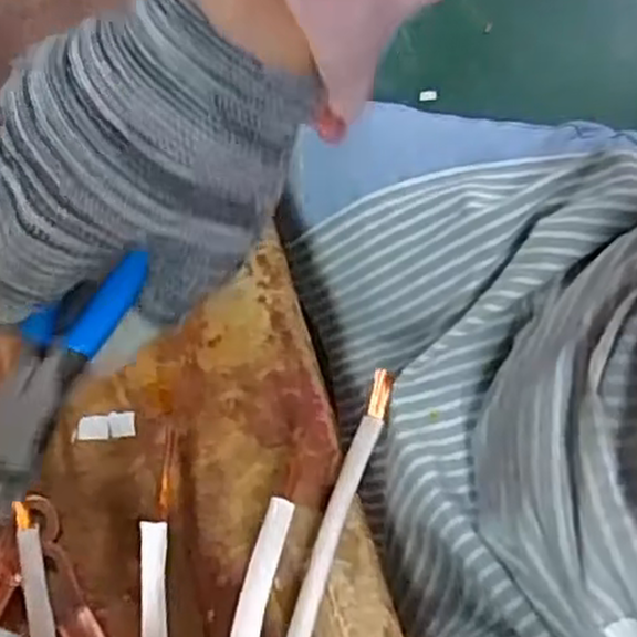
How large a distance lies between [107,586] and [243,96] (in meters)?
0.185

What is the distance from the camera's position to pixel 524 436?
42.0 cm

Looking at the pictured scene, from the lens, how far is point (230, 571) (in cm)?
31.7

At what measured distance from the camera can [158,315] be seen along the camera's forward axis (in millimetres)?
254

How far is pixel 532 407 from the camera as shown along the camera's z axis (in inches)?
16.55

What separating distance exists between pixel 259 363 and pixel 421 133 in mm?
267

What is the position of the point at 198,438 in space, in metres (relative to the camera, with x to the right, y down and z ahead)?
(-0.045, 0.044, 0.327)

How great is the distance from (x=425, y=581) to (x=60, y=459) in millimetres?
249

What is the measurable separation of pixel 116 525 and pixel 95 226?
0.135 m

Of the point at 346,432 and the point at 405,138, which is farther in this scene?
the point at 405,138

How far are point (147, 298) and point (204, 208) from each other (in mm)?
36

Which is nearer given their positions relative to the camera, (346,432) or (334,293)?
(346,432)

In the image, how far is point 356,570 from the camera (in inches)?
12.43

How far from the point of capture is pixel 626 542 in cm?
37.3

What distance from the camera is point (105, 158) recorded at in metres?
0.223

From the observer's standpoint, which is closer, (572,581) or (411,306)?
(572,581)

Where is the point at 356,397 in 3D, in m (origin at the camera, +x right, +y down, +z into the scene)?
(0.025, 0.052, 0.601)

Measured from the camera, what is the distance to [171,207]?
229 millimetres

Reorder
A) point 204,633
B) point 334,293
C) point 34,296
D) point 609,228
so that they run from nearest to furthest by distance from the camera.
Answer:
point 34,296 < point 204,633 < point 609,228 < point 334,293

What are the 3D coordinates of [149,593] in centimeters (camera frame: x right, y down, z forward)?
(-4.8, 7.7, 25.1)

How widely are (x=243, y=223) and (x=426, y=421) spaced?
0.945ft

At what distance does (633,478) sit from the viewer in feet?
1.254

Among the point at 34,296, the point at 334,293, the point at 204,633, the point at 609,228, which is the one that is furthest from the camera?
the point at 334,293
